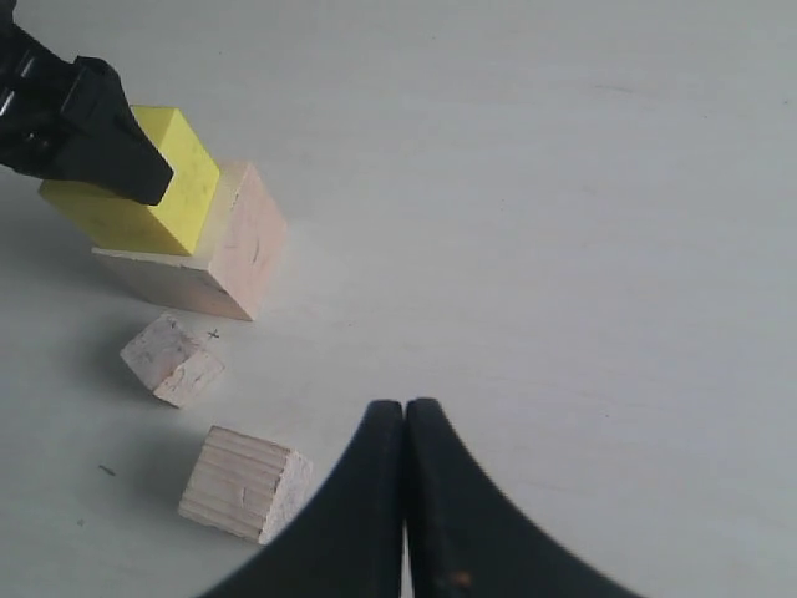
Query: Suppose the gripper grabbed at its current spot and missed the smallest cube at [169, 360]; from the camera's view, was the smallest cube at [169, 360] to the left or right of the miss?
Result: left
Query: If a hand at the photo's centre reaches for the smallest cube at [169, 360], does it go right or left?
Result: left
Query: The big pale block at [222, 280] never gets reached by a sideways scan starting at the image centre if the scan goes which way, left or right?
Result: right
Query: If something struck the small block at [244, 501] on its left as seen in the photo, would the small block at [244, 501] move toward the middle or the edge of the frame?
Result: the middle
